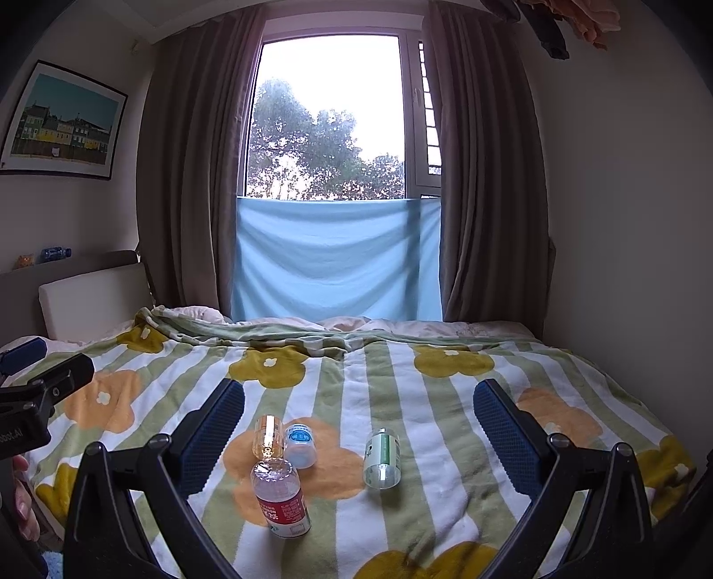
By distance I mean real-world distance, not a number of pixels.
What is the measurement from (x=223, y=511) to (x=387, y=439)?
29.3cm

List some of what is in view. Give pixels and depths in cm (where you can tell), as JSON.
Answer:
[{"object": "bed", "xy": [557, 401], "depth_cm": 49.0}, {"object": "clear amber-tinted cup", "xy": [268, 437]}, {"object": "blue-label cup", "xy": [301, 446], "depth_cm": 40.1}, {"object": "red-label cup", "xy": [281, 497], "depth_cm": 25.4}, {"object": "green-label cup", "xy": [381, 459], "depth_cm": 36.3}, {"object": "curtained window", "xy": [330, 134]}]

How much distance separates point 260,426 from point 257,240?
0.986 m

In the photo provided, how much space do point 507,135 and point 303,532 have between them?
150.5cm

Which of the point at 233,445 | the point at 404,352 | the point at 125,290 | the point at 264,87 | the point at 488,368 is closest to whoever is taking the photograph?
the point at 233,445

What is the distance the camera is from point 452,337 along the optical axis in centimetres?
95.7

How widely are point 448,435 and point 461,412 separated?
79 millimetres

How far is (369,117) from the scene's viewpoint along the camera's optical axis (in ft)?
3.830

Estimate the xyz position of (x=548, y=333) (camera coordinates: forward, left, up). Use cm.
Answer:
(104.5, -89.4, -13.5)

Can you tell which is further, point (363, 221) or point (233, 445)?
point (363, 221)

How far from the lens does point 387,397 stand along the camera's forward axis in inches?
23.92

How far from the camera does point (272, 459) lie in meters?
0.298

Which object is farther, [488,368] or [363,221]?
[363,221]

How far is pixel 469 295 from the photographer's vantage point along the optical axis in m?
1.129

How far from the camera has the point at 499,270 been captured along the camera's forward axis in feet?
3.621

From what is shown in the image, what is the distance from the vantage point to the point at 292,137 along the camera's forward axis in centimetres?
117.9

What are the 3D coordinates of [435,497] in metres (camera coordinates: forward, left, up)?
(0.330, -0.120, -0.294)

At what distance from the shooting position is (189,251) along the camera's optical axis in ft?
3.373
